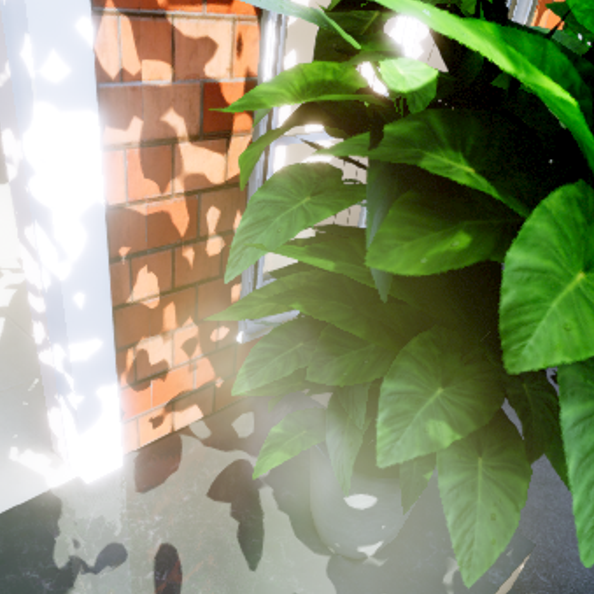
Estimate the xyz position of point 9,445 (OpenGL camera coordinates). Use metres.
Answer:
(-0.87, -0.45, -1.58)

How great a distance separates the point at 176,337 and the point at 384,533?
78cm

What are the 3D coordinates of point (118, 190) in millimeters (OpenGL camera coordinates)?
(-409, 232, -1296)

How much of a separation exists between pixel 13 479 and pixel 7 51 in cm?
106

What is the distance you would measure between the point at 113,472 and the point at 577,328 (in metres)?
1.33

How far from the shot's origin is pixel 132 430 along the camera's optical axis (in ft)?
5.24

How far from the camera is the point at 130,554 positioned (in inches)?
50.8

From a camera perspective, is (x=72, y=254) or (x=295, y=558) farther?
(x=295, y=558)

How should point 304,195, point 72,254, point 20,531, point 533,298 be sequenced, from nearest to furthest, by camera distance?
point 533,298, point 304,195, point 72,254, point 20,531

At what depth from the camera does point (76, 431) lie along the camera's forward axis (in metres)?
1.42

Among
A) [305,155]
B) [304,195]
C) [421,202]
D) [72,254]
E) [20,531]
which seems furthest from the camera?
[305,155]

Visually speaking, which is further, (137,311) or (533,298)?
(137,311)

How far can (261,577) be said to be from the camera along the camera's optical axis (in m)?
1.29

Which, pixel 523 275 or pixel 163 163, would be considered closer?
pixel 523 275

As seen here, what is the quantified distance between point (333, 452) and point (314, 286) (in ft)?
1.06

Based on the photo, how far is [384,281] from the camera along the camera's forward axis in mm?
798

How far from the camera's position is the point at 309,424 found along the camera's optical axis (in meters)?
1.22

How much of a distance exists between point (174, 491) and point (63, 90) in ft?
3.36

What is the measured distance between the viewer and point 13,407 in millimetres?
1738

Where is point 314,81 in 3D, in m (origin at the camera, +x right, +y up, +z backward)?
(0.02, 0.33, -0.98)

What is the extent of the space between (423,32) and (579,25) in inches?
65.6

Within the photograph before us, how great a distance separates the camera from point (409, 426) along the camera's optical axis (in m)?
0.78

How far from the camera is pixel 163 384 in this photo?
1627mm
